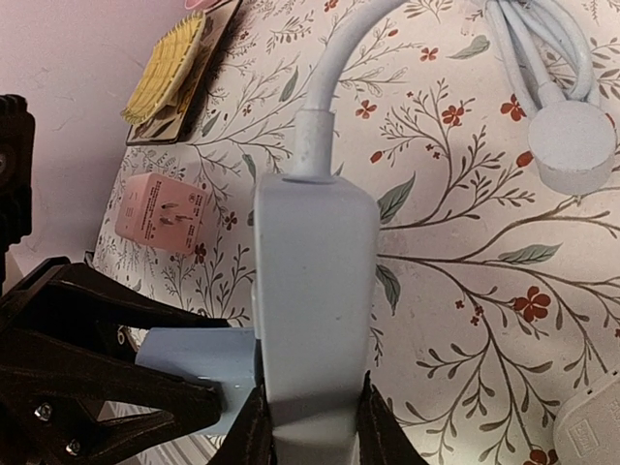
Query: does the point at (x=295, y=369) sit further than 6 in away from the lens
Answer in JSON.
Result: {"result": false}
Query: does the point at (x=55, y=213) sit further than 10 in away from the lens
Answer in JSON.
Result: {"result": true}
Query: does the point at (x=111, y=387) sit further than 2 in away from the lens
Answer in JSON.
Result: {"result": true}
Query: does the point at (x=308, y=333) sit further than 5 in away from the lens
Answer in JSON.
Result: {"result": false}
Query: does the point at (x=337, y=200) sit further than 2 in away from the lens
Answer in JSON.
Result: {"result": true}
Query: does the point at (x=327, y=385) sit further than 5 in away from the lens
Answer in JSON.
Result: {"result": false}
